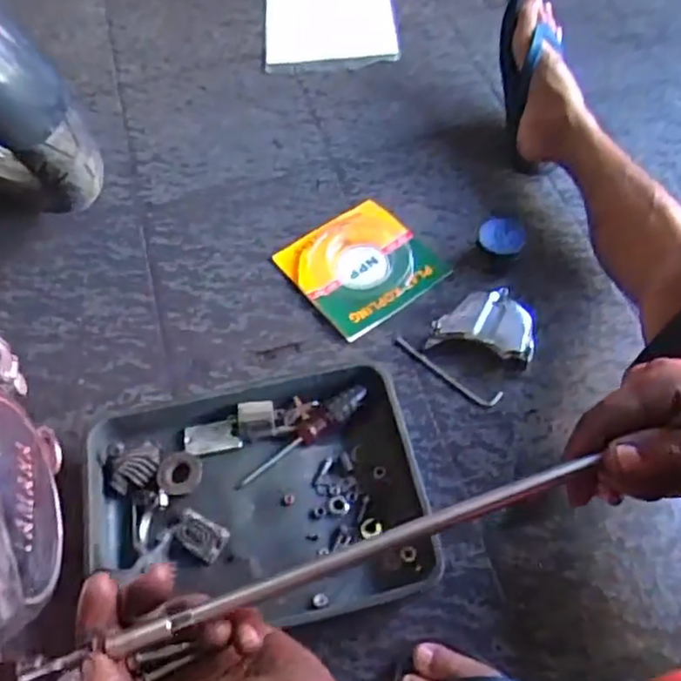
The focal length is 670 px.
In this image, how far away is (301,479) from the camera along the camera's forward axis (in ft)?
2.502

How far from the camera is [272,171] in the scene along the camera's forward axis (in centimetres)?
101.9

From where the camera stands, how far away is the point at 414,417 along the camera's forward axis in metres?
0.794

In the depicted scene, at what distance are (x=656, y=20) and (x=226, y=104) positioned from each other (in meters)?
0.755

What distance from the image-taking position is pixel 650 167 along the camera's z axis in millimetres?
989

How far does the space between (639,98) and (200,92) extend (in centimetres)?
71.3

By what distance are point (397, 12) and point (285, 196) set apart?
46.5cm

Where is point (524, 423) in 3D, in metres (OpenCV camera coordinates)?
(0.217, 0.098, 0.787)

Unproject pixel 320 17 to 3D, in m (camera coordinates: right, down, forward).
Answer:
(-0.040, -0.651, 1.351)

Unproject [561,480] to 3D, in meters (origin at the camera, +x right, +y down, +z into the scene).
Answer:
(0.113, 0.071, 0.342)

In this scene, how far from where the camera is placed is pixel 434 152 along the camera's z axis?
1008mm

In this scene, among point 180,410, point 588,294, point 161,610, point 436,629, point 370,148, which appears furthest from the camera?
point 370,148

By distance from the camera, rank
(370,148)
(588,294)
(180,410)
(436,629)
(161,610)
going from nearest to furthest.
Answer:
(161,610) < (436,629) < (180,410) < (588,294) < (370,148)

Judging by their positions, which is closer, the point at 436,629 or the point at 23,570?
the point at 23,570

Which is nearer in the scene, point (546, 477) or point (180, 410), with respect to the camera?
point (546, 477)

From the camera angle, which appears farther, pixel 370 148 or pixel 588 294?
pixel 370 148

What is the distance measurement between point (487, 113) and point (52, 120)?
0.678 m

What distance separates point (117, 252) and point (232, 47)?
1.522 ft

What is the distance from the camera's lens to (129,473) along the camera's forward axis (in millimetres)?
754

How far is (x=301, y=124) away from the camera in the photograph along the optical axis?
1.071 metres

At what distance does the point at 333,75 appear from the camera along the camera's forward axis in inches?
44.38

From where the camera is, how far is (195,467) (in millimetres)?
764

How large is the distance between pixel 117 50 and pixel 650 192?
91.4 centimetres
